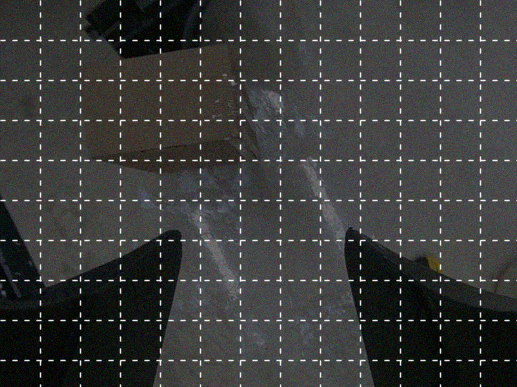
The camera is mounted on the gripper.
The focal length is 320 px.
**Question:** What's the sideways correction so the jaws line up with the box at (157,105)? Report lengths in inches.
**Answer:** Approximately 2.6 inches left.

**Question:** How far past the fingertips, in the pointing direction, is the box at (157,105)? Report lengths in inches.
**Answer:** Looks like 3.6 inches.

